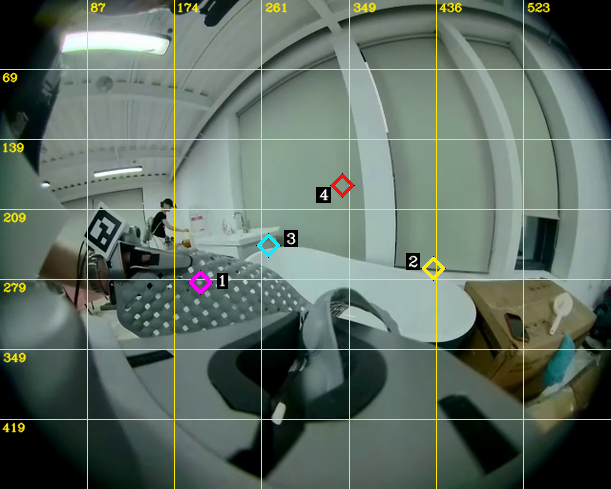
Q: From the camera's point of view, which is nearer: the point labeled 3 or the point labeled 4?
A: The point labeled 4.
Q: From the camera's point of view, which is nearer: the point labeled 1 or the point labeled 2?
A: The point labeled 1.
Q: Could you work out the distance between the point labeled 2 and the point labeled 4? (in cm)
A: 97.5 centimetres.
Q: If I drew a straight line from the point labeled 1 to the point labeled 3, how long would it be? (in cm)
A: 108.0 centimetres.
